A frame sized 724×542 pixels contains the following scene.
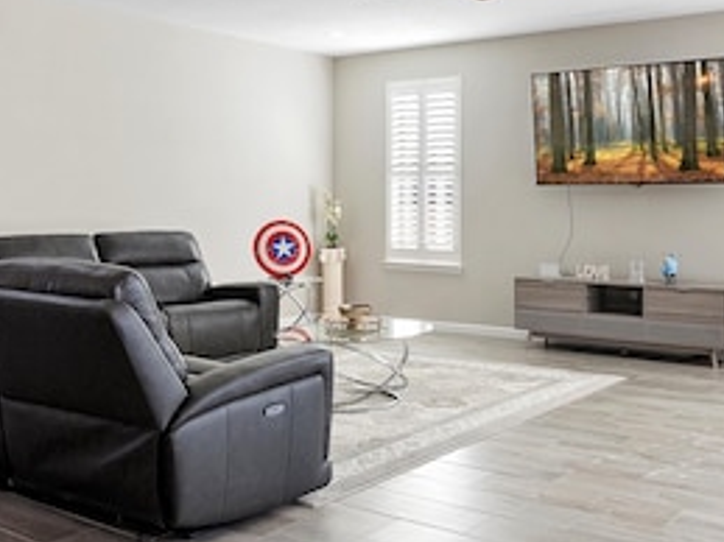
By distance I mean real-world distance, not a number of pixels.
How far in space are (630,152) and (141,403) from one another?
4786 mm

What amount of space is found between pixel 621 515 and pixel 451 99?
5.38 metres

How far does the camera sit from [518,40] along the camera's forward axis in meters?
7.59

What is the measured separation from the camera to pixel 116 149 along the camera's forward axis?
281 inches

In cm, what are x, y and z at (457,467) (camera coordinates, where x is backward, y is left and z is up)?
(-403, -44, -87)

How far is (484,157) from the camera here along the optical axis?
7917 mm

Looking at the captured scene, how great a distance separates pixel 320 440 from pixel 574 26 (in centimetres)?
481

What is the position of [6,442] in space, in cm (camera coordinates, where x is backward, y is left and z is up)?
(-380, 138, -66)

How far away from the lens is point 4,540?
3.41 metres

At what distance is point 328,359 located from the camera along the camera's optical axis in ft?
12.0

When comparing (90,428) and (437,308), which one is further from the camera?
(437,308)

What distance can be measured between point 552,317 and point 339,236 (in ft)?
8.76

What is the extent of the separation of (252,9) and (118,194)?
178 cm

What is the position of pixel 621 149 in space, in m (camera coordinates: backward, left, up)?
(-6.80, -2.07, 0.97)

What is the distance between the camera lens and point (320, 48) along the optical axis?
8469 mm

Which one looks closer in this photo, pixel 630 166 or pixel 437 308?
pixel 630 166

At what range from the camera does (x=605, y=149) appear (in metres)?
6.89

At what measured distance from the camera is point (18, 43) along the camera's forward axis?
649 centimetres

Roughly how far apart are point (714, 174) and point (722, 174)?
2.6 inches

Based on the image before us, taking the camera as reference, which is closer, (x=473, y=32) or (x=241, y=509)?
(x=241, y=509)

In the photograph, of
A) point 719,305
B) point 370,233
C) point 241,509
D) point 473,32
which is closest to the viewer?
point 241,509

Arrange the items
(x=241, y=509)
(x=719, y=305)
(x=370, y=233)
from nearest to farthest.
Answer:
(x=241, y=509) → (x=719, y=305) → (x=370, y=233)

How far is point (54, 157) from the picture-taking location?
6772mm
